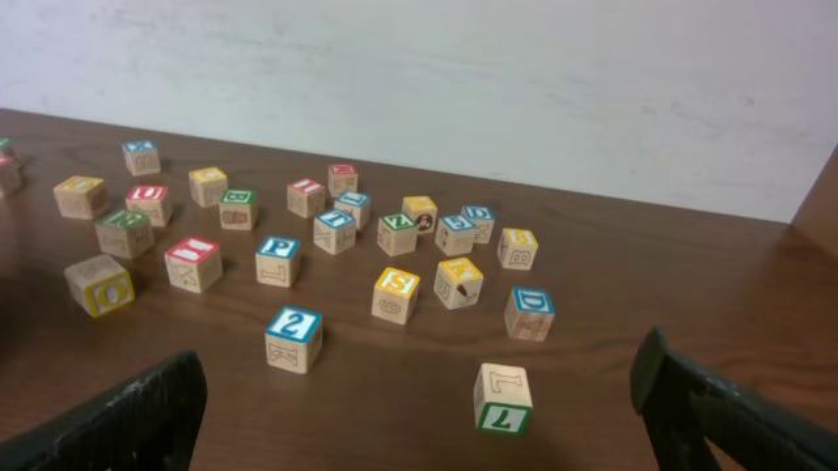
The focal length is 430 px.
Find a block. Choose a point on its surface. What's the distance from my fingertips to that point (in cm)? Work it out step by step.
Where the fingertips would meet: at (414, 389), depth ~ 9.5 cm
Block: at (295, 329), depth ~ 28.3 cm
Forward = object depth - fingertip depth = 28.3 - 9.5 = 18.8 cm
Right of the fingertips ~ -8.0 cm
Down from the fingertips ~ 2.9 cm
Total distance = sqrt(forward**2 + right**2 + down**2) = sqrt(18.8**2 + (-8.0)**2 + 2.9**2) = 20.6 cm
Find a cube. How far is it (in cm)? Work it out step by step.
Location: (502, 386)
Edges: (503, 365), (503, 433)
Apparent span = 433 - 365 = 68 px
True span ~ 4.2 cm
Depth = focal length * true span / apparent span = 430 * 4.2 / 68 = 26.6 cm
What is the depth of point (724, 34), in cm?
51.7
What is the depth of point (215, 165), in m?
0.540
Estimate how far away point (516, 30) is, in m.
0.525
